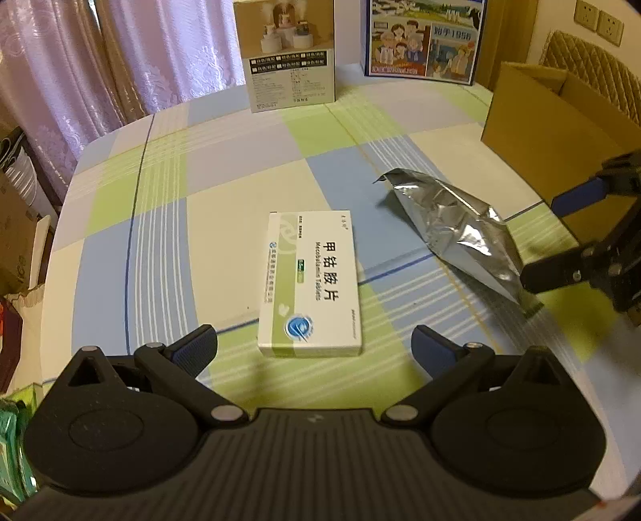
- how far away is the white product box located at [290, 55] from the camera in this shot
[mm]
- 346 mm
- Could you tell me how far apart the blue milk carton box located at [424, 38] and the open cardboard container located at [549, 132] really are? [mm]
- 308 mm
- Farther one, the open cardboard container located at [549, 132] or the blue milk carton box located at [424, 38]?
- the blue milk carton box
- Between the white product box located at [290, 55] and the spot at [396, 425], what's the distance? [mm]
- 431 mm
